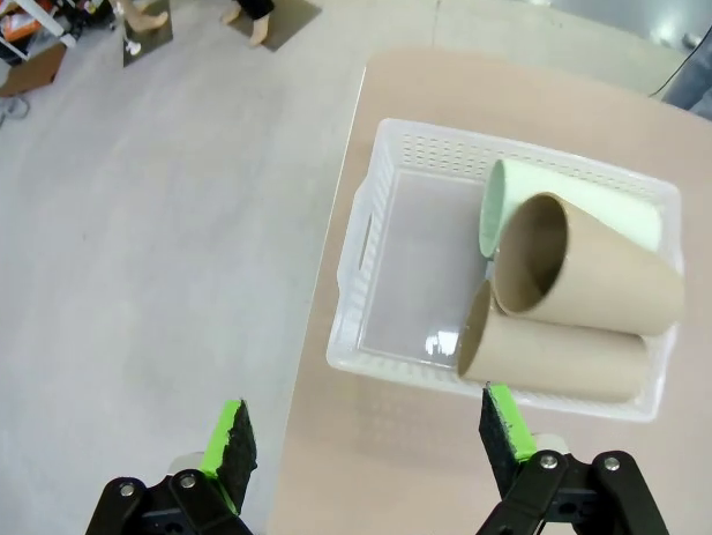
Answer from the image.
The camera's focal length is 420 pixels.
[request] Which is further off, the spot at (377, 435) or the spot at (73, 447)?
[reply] spot at (73, 447)
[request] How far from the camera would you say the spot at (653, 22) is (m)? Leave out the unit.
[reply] 1.30
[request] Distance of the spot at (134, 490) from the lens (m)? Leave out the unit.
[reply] 0.09
